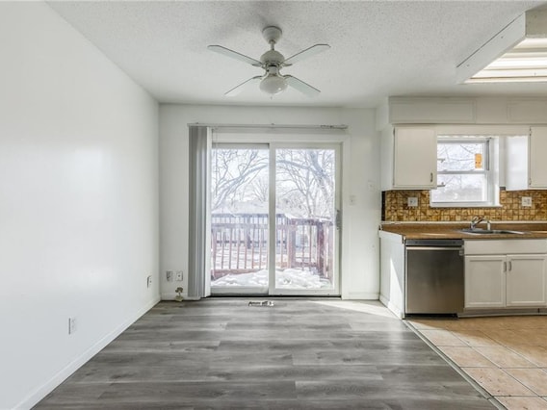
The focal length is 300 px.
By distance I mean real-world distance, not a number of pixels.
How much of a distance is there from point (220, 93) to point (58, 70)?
65.3 inches

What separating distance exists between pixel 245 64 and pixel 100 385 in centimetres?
270

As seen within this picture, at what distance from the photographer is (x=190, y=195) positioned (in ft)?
12.2

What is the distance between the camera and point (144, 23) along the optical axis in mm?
2047

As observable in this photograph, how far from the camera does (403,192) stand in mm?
3702

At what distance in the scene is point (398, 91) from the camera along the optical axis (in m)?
3.25

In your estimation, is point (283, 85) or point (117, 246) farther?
point (117, 246)

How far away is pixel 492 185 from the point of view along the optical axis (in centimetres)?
374

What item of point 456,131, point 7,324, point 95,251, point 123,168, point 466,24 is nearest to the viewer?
point 7,324

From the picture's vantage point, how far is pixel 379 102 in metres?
3.58

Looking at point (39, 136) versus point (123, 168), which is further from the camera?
point (123, 168)

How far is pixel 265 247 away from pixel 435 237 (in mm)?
1995

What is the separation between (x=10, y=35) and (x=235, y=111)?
7.75ft

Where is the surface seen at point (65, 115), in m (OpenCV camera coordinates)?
(-1.43, -0.61, 2.04)

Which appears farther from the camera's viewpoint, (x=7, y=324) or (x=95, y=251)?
(x=95, y=251)

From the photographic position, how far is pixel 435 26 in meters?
2.05

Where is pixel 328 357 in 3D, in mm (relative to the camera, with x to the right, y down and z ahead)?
(442, 1215, 2351)

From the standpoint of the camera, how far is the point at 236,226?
12.8 ft

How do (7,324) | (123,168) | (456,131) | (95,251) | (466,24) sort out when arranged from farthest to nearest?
(456,131) → (123,168) → (95,251) → (466,24) → (7,324)

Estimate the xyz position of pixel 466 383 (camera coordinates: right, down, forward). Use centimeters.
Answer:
(132, 122, 202)

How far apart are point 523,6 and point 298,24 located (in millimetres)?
1407

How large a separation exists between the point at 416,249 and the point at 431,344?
921 mm

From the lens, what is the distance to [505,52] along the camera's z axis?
7.00 feet
